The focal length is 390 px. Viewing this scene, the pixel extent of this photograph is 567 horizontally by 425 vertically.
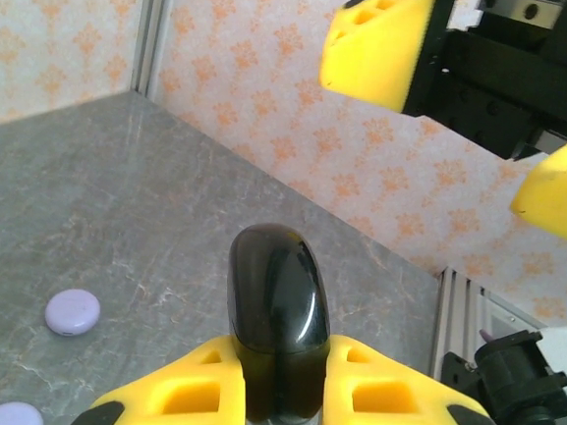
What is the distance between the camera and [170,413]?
0.218 feet

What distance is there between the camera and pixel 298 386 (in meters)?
0.077

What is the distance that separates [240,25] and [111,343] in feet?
1.863

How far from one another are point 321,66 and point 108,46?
0.690m

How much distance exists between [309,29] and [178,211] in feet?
1.219

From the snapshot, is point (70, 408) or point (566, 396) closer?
point (70, 408)

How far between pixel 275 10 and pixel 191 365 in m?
0.692

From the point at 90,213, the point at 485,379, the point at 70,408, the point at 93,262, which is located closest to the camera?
the point at 70,408

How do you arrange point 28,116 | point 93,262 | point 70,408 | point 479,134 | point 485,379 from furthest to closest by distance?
point 28,116 → point 93,262 → point 485,379 → point 70,408 → point 479,134

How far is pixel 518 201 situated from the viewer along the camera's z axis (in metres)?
0.098

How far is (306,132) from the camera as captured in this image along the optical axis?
28.78 inches

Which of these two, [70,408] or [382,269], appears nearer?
[70,408]

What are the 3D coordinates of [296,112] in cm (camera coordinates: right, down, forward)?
(2.4, -18.6, 72.2)

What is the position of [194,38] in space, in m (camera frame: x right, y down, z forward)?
(-0.171, -0.333, 0.739)

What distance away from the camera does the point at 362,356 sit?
0.079m

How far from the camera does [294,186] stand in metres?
0.795

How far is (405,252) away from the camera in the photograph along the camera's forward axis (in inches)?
29.81

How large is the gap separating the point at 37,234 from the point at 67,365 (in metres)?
0.174

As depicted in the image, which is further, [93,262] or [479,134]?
[93,262]

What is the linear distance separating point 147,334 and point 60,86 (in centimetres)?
48.7

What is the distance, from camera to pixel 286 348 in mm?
73

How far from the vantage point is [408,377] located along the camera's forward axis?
0.069 metres

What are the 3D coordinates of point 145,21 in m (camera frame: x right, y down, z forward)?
(-0.262, -0.365, 0.732)
